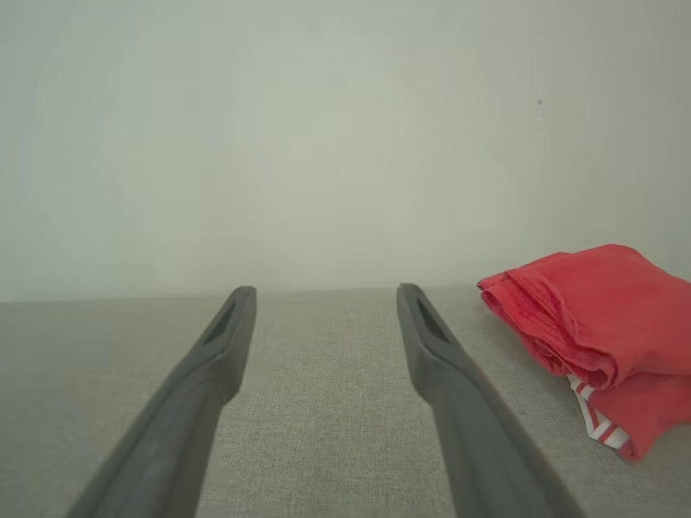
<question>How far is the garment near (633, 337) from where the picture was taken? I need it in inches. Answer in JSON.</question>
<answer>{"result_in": 8.3}</answer>
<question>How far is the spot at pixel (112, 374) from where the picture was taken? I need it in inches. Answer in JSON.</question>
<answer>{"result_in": 11.4}</answer>
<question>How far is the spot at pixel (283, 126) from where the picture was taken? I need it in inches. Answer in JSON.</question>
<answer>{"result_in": 21.0}</answer>
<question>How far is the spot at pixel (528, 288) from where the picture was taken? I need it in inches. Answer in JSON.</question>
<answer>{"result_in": 11.4}</answer>
